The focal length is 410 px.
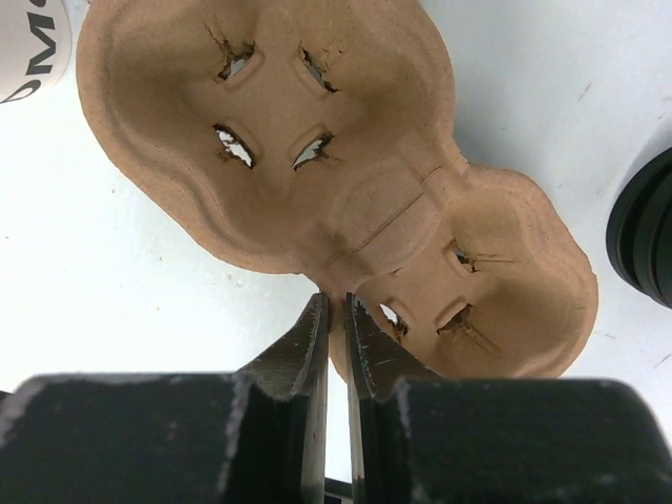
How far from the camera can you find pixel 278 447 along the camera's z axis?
0.05m

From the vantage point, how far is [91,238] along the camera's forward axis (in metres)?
0.22

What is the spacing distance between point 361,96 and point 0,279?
23.0cm

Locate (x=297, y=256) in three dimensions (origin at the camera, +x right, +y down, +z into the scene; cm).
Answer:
(-1.6, 0.1, 14.8)

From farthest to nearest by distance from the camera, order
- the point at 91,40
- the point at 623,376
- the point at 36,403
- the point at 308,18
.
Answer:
the point at 623,376
the point at 308,18
the point at 91,40
the point at 36,403

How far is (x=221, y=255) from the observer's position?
0.470 feet

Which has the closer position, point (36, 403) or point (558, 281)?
point (36, 403)

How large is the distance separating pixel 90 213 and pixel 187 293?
2.59 inches

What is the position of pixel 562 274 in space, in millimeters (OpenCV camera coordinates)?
(88, 8, 162)

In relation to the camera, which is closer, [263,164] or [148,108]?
[148,108]

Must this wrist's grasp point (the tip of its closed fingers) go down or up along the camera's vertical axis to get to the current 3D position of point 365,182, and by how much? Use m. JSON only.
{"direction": "up", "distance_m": 0.043}

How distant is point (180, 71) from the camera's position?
14.6 centimetres

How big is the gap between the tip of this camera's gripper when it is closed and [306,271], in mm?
16

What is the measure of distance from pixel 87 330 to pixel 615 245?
30.3 cm

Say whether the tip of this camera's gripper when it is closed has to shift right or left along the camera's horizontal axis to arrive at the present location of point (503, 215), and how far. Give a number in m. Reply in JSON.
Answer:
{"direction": "right", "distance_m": 0.065}

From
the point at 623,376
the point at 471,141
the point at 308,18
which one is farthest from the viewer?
the point at 623,376

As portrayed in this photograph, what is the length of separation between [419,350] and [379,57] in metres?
0.12

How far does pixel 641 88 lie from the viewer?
0.615ft

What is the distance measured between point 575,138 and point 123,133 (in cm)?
19.5

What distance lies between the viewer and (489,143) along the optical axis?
199 mm

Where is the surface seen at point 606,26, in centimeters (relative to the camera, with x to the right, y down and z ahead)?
(11.6, -10.0, 17.8)

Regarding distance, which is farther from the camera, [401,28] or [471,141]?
[471,141]

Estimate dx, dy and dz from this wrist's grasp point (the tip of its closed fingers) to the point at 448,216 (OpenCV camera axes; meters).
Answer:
(0.048, -0.033, 0.027)

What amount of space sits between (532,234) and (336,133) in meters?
0.09

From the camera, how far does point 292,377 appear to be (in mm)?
75

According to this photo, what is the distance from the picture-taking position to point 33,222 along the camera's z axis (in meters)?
0.22

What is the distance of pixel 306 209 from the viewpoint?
0.16 metres
